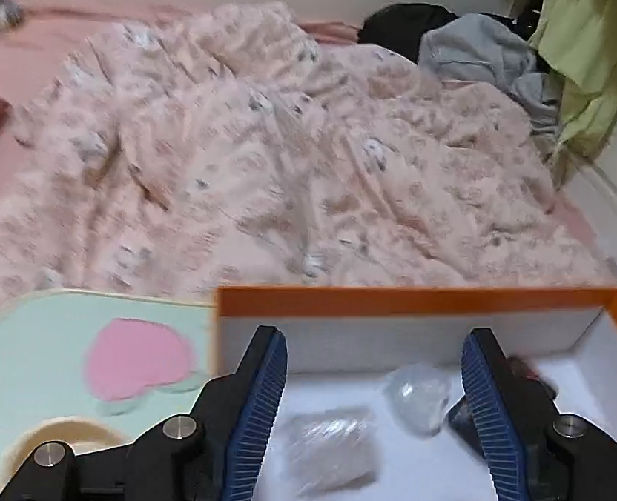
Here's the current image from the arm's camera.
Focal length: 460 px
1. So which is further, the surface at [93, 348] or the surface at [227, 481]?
The surface at [93, 348].
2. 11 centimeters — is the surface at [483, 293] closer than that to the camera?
No.
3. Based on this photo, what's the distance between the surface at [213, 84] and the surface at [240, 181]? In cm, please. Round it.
21 centimeters.
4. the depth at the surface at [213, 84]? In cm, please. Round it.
62 centimeters.
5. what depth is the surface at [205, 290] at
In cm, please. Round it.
37 centimeters.
